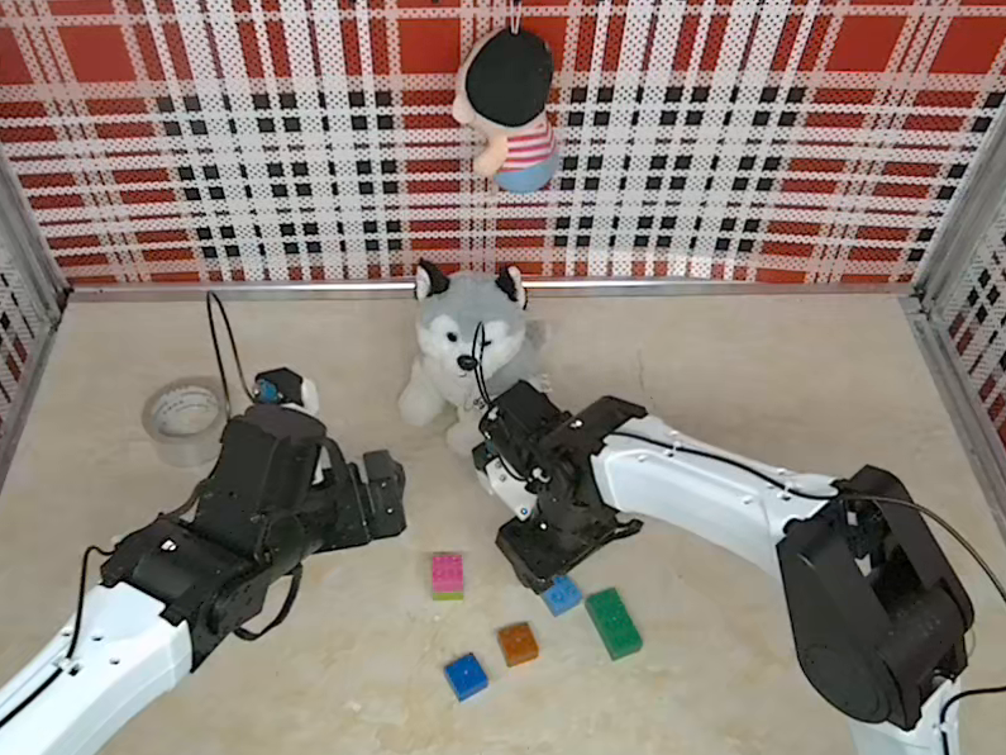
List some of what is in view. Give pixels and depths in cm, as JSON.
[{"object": "orange square lego brick", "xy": [516, 642], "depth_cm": 91.2}, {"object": "pink green lego stack", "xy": [449, 577], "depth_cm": 94.1}, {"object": "green long lego brick", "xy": [610, 617], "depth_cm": 93.0}, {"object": "hanging boy doll", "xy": [505, 89], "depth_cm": 94.9}, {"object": "dark blue square lego brick", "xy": [466, 675], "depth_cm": 88.6}]
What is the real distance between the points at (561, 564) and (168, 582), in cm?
40.5
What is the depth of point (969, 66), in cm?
103.7
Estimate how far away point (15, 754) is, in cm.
45.4
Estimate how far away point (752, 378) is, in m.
1.131
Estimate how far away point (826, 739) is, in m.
0.874
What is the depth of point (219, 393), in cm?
109.5
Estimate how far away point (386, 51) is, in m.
1.018
